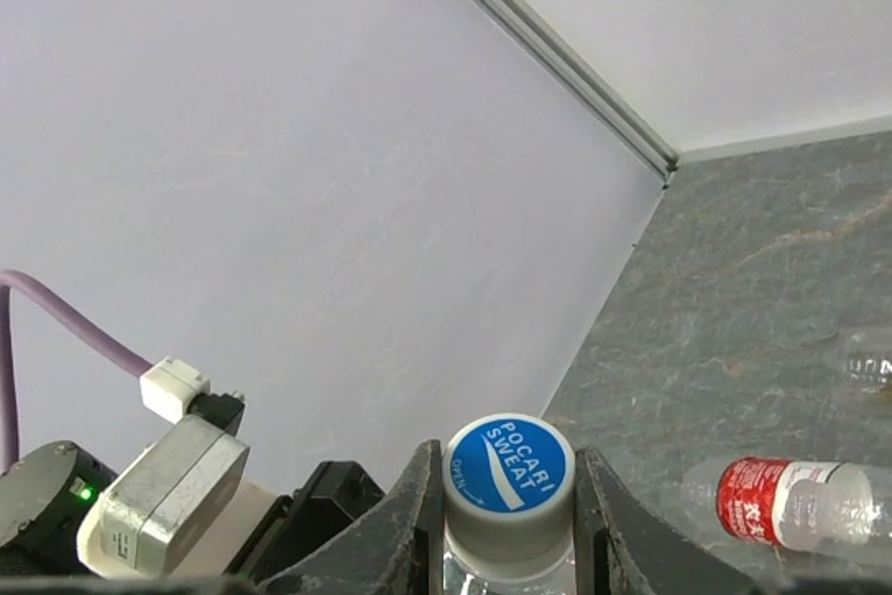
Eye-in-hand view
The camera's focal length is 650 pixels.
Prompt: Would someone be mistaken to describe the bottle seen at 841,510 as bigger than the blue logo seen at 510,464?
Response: no

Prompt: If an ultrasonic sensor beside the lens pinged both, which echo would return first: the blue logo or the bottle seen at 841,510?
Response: the blue logo

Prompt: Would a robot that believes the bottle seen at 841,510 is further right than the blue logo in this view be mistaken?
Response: no

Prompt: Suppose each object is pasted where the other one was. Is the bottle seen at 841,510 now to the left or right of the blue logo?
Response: left

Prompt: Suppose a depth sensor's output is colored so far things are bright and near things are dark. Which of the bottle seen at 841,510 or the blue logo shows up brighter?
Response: the bottle

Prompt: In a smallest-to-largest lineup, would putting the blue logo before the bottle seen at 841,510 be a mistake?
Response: no

